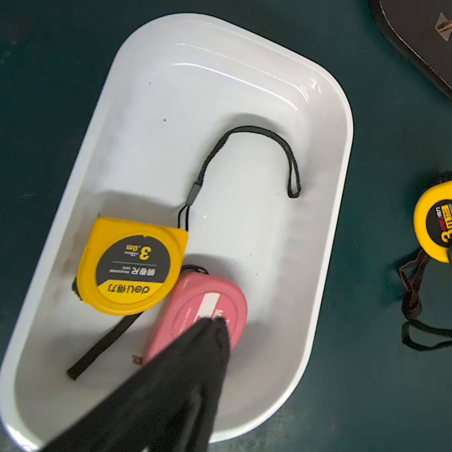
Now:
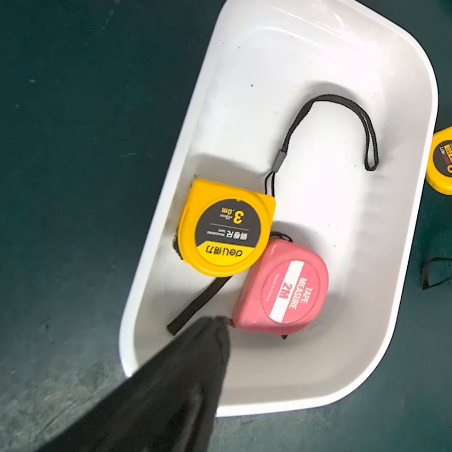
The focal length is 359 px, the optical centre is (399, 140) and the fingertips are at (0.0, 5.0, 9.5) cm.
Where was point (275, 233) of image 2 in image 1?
[189, 266]
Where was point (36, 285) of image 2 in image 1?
out of view
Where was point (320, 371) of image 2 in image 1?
[238, 402]
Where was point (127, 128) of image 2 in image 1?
[22, 169]
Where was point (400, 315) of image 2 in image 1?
[318, 339]
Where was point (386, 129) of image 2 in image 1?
[308, 157]
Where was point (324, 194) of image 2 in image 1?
[245, 223]
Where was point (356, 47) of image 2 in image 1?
[277, 80]
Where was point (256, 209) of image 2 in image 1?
[165, 244]
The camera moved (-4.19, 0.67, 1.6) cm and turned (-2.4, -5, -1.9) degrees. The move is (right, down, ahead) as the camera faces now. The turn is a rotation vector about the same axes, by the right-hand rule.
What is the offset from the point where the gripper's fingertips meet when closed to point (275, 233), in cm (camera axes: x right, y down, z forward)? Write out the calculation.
Same point in image 1: (189, 266)
Lens distortion: small
Corrected for the turn = (189, 266) rotated by (2.4, 5, 1.9) degrees = (228, 238)
Disparity in x = 228 - 275 = -47 px
Pixels from centre = 228 - 399 = -171 px
Depth = (focal length × move right - pixels from centre × move ahead) / disparity = (359 × (-4.19) - (-171) × 1.6) / (-47) = (-1504.21 - (-273.6)) / (-47) = -1230.61 / (-47) = 26.2 cm
Right of the camera ≈ -9.0 cm
Down from the camera ≈ 6.4 cm
Offset = (right, down, depth) - fingertips = (-9.0, 6.4, 26.2) - (0.0, 5.0, 9.5) = (-9.0, 1.4, 16.7) cm
Is that point where the fingertips would close? no
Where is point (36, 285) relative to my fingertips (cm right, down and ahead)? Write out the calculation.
Same point in image 1: out of view, so can't triangulate
Depth by eye ≈ 20.2 cm
Right of the camera ≈ -20.5 cm
Down from the camera ≈ 7.7 cm
Offset = (right, down, depth) - fingertips = (-20.5, 7.7, 20.2) - (0.0, 5.0, 9.5) = (-20.5, 2.7, 10.7) cm
Is that point where the fingertips would close? no
